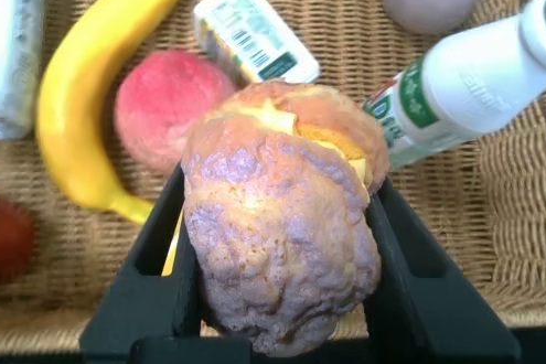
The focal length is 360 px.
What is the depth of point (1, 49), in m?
0.197
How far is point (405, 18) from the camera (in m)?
0.263
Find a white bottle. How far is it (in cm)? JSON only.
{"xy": [482, 72], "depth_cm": 14.9}
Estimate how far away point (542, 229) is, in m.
0.227
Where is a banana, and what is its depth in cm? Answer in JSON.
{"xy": [93, 99], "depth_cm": 21.3}
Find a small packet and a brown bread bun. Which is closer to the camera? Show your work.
Small packet: at (254, 32), depth ≈ 22.0 cm
Brown bread bun: at (278, 237), depth ≈ 7.2 cm
Depths: 7.2 < 22.0
Answer: brown bread bun
